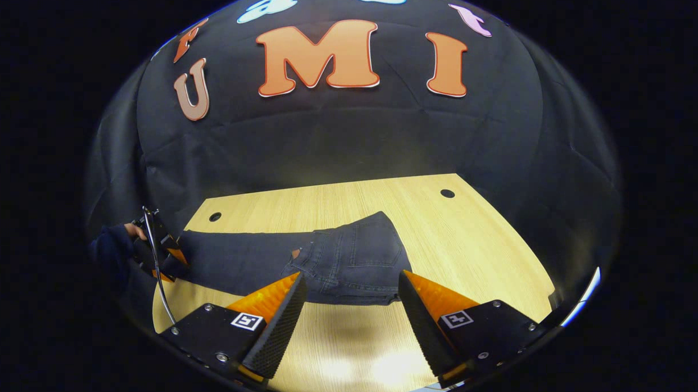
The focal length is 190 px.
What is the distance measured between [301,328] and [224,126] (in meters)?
0.689

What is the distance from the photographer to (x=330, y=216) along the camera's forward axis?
1.793 feet

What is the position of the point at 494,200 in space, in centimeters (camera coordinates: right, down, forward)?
(68.8, 1.7, 66.3)

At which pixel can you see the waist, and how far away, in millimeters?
(375, 258), 370 millimeters

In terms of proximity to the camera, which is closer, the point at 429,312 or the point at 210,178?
the point at 429,312

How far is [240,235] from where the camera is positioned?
18.50 inches

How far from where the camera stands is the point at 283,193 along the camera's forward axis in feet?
2.218

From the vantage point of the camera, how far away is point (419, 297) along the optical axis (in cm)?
9.7

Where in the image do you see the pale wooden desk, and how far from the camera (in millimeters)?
[466,241], 417 millimeters

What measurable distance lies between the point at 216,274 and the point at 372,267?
0.393 m

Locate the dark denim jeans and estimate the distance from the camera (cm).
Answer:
[302,264], 38.2 cm

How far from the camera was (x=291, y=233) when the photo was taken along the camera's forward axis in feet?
1.575

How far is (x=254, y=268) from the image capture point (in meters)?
0.363

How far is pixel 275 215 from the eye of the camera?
0.561 meters

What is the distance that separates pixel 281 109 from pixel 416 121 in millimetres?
443

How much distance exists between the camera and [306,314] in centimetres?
27.4

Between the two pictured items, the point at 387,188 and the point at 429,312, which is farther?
the point at 387,188

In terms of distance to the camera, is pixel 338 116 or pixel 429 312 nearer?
pixel 429 312

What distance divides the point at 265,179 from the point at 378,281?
56.2 centimetres

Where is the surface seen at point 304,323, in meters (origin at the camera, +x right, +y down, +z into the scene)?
(-0.085, 0.273, 0.256)
